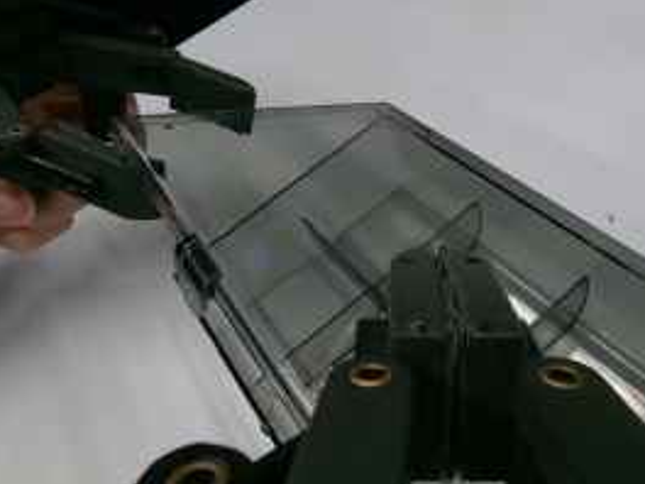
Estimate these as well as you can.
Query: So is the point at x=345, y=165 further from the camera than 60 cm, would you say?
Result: no
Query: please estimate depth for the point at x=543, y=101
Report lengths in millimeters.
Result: about 287 mm
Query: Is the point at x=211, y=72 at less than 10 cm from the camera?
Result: no
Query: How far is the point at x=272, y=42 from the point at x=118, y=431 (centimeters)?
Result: about 32.0 cm
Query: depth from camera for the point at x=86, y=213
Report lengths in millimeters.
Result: about 385 mm
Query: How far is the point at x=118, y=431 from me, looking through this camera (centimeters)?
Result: about 25.7 cm
